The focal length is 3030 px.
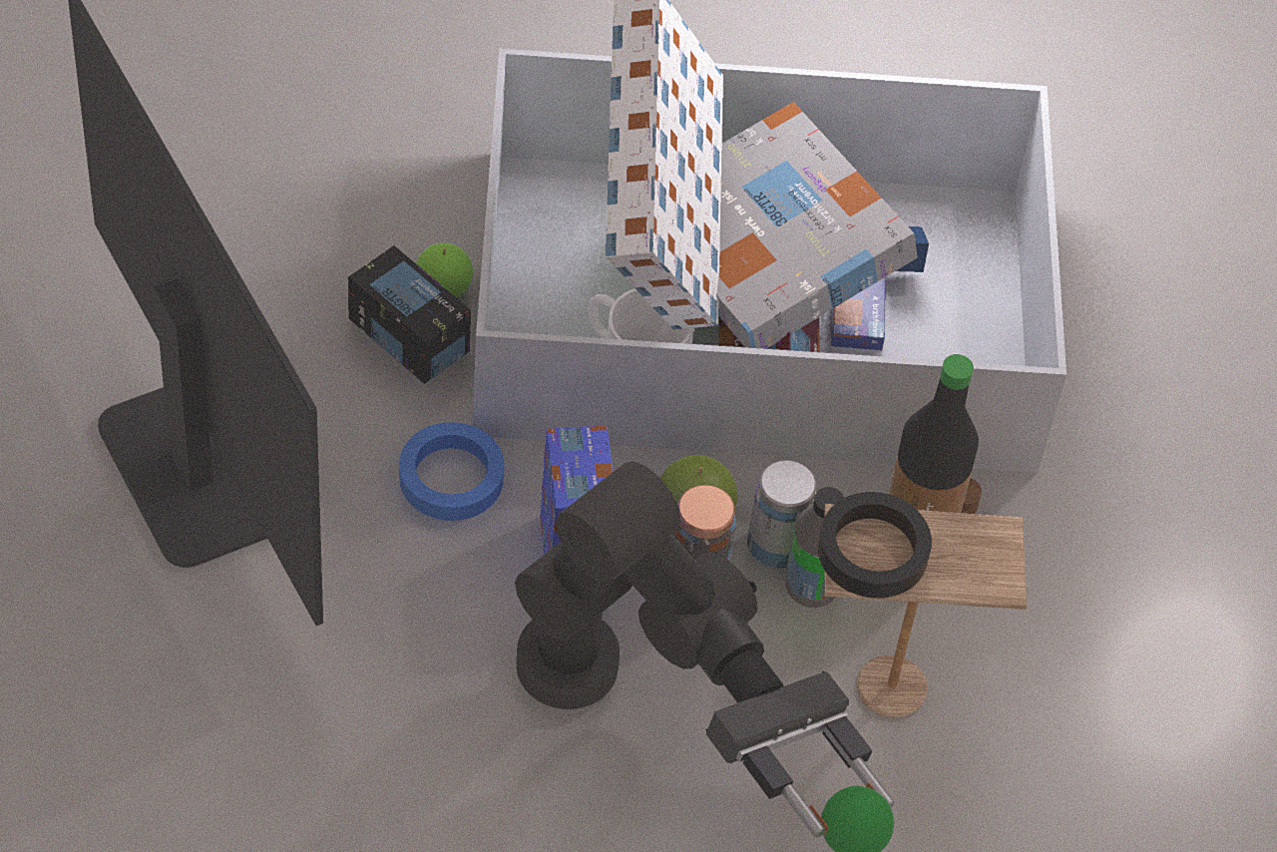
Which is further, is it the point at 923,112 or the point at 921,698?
the point at 923,112

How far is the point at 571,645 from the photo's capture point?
9.635 feet

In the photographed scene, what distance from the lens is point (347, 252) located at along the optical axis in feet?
10.911

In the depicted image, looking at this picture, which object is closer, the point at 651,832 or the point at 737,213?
the point at 651,832

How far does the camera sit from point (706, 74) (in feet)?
10.474

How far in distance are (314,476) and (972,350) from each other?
0.876 m

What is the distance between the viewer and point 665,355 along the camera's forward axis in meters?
3.068

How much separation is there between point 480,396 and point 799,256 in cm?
36.6

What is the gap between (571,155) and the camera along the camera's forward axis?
341.5 cm

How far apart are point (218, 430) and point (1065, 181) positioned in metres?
1.050

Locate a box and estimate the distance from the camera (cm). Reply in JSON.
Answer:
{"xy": [409, 314], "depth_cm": 318.7}

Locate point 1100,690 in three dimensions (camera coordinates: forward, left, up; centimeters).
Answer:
(304.9, -46.6, -26.7)

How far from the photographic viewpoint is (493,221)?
3.197m

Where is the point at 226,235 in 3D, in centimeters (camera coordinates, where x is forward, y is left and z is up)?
(332.9, 45.3, 20.9)

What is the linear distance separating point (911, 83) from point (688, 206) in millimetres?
357

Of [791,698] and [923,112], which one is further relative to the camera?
[923,112]

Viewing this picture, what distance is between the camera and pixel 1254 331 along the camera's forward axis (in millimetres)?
3344

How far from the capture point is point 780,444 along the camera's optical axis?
10.440 ft
